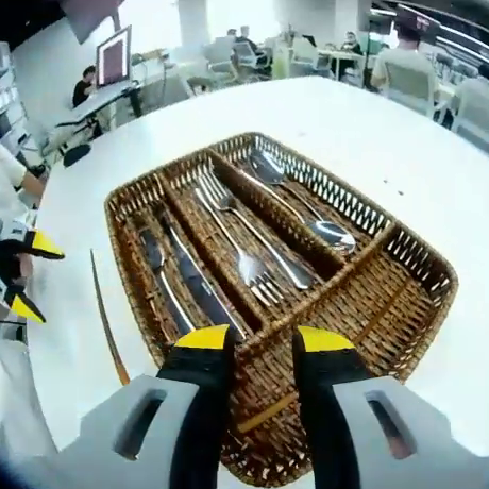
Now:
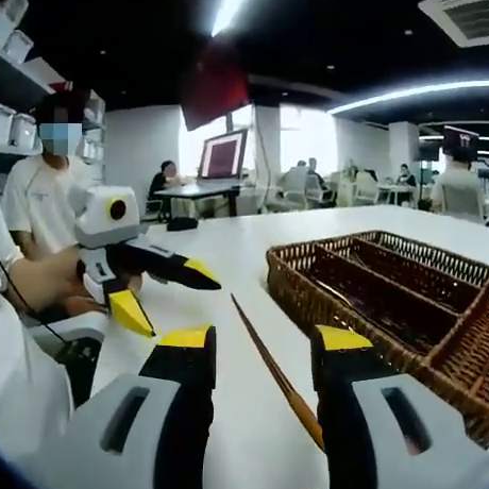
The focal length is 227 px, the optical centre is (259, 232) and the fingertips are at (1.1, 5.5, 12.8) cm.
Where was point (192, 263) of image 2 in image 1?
[38, 239]
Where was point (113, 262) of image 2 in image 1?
[1, 270]
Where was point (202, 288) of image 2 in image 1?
[55, 258]
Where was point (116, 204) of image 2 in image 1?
out of view
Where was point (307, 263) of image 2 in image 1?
[154, 196]
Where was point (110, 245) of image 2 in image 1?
out of view
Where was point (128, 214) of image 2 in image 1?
out of view
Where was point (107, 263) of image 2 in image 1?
out of view
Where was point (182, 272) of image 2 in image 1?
[35, 251]
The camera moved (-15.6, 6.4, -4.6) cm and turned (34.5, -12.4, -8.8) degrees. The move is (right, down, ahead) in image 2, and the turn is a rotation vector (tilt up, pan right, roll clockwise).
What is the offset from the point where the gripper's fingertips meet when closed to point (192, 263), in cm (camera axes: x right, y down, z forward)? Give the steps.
Match in image 1: (38, 239)
Lens distortion: too large to triangulate
Depth by eye ≈ 24.0 cm
Right of the camera ≈ -7.3 cm
Down from the camera ≈ 3.3 cm
Offset = (right, down, depth) - fingertips = (-7.3, 3.3, 24.0) - (1.1, 5.5, 12.8) = (-8.4, -2.2, 11.2) cm
If I closed now, would that point be between the fingertips? no
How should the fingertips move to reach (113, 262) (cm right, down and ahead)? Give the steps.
Match in image 1: (1, 270)
Lens distortion: too large to triangulate
Depth by eye ≈ 21.4 cm
Right of the camera ≈ -16.5 cm
Down from the camera ≈ 3.3 cm
Offset = (right, down, depth) - fingertips = (-16.5, 3.3, 21.4) - (1.1, 5.5, 12.8) = (-17.6, -2.2, 8.6) cm
If I closed now, would that point be between the fingertips? no
